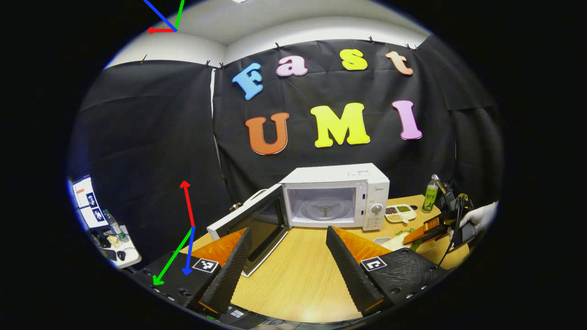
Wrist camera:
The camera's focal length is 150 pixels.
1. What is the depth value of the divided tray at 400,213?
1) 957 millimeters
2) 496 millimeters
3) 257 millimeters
2) 496 millimeters
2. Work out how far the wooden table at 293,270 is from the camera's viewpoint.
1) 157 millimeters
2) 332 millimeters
2) 332 millimeters
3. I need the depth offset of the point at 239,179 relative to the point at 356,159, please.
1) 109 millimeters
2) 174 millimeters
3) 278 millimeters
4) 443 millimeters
2) 174 millimeters
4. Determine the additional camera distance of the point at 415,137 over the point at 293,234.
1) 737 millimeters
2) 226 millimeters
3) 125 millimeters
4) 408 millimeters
3) 125 millimeters
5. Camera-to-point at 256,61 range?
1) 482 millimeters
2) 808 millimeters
2) 808 millimeters
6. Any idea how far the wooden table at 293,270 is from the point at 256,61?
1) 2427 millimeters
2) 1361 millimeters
2) 1361 millimeters
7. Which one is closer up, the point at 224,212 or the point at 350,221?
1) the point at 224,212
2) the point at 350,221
2) the point at 350,221
